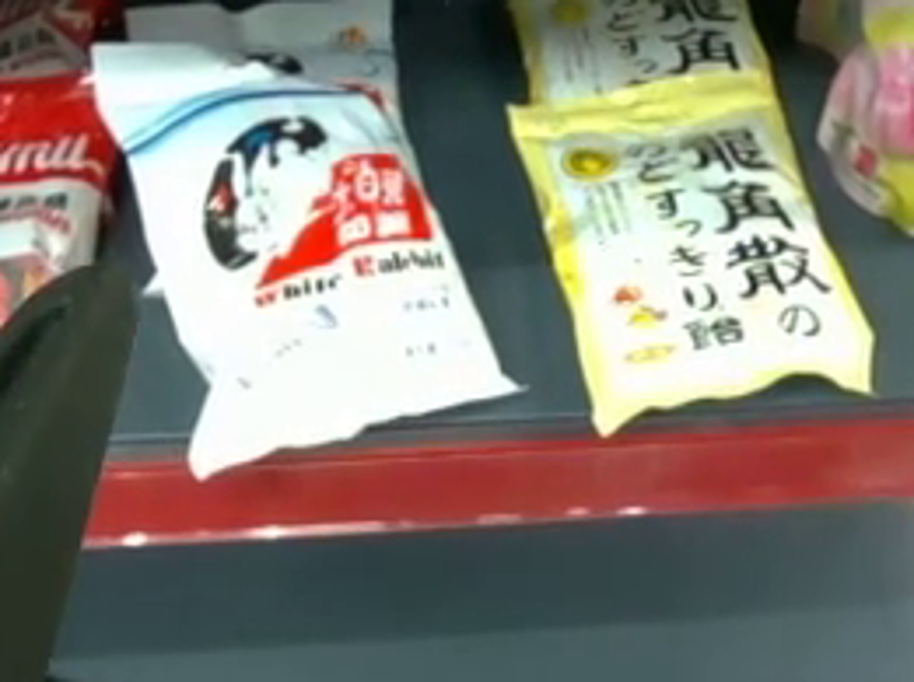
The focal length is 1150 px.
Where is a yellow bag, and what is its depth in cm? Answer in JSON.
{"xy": [716, 306], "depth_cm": 48.3}
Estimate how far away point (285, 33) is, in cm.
58.3
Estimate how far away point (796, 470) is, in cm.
48.4
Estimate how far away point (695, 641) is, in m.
0.79
